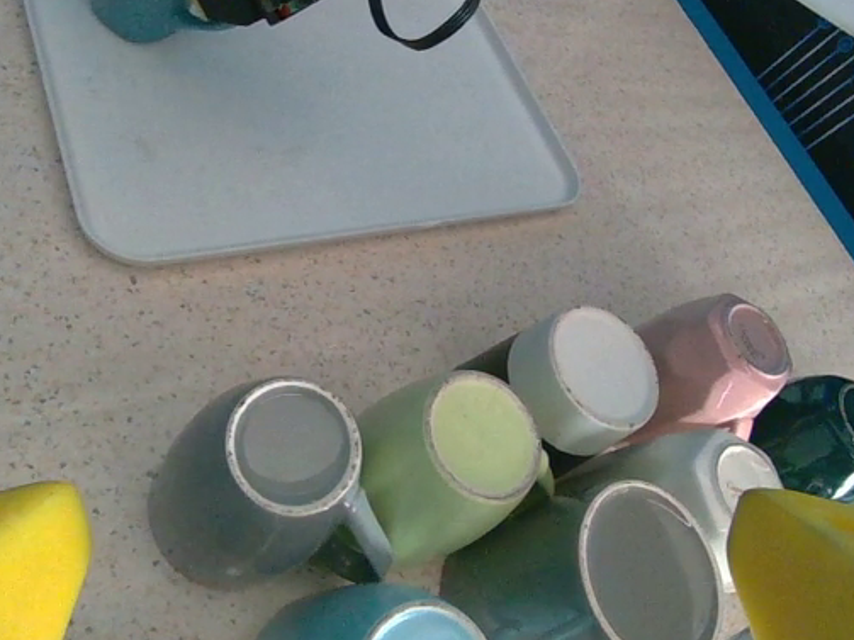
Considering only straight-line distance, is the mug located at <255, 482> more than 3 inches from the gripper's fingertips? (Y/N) Y.
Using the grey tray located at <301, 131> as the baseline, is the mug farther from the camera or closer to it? Closer.
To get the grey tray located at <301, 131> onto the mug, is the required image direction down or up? Down.
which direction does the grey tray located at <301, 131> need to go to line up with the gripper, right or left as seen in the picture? Right.
